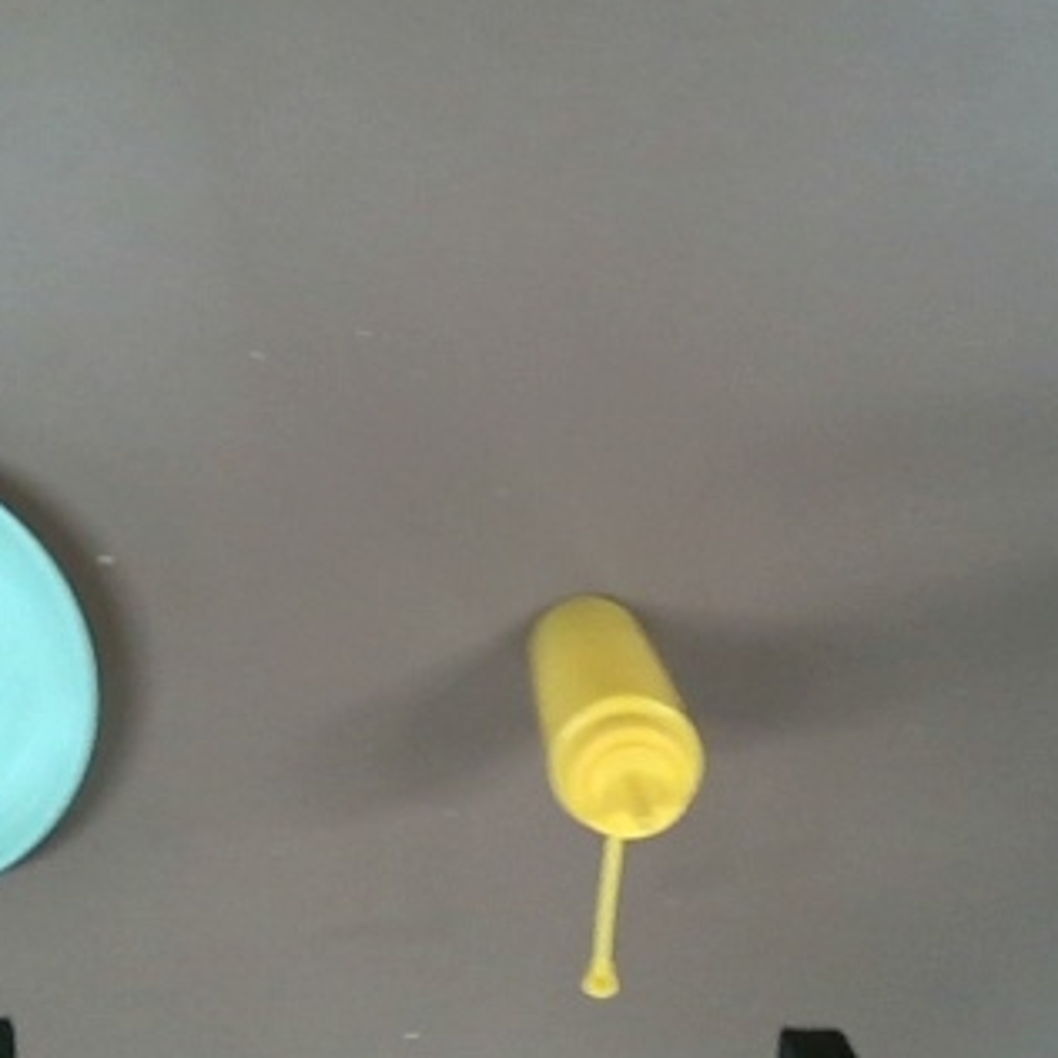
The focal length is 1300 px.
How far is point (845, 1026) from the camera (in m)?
0.596
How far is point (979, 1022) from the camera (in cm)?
59.7
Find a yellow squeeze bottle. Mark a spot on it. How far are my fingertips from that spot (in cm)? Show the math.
Where the fingertips would meet: pixel (408, 1056), depth ≈ 16.4 cm
Yellow squeeze bottle: pixel (624, 744), depth ≈ 40.4 cm
Forward = object depth − fingertip depth = 40.4 − 16.4 = 24.0 cm
Right of the fingertips ≈ 5.1 cm
Down from the fingertips ≈ -1.0 cm
Straight-line distance = √(forward² + right² + down²) = √(24.0² + 5.1² + (-1.0)²) = 24.6 cm
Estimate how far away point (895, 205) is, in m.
0.504
